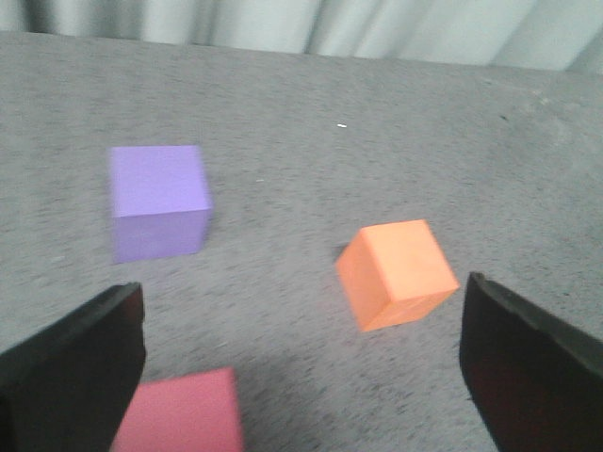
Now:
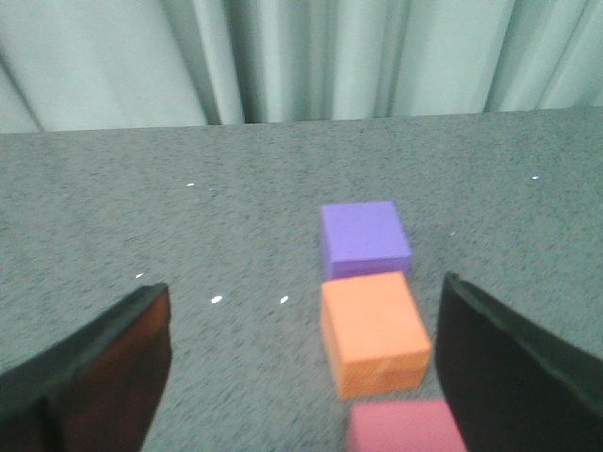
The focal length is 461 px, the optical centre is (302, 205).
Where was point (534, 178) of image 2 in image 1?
[341, 126]
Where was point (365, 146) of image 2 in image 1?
[176, 76]
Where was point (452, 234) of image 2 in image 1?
[260, 180]
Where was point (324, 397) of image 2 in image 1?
hidden
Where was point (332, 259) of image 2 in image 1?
[118, 213]
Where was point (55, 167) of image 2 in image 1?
out of view
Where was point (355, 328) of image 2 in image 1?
hidden
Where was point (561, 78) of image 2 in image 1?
[374, 28]
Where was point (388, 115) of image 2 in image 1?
[207, 43]
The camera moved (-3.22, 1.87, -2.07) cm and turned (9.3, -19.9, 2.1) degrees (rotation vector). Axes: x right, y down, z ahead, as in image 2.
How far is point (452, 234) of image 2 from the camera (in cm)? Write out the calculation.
In image 1: (260, 180)
Lens distortion: small
Without the rotation = (260, 180) rotated by (-9.3, 19.9, -2.1) degrees = (424, 255)
Shift in x = 424 − 452 = -28 px
Pixels from centre = 424 − 302 = 122 px
Depth = (focal length × move right − pixels from centre × move ahead) / shift = (461 × (-3.22) − 122 × (-2.07)) / (-28) = (-1484.42 − (-252.54)) / (-28) = -1231.88 / (-28) = 44.0 cm
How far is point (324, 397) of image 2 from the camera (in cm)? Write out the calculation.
In image 1: hidden, so can't triangulate
Estimated depth ≈ 33.1 cm
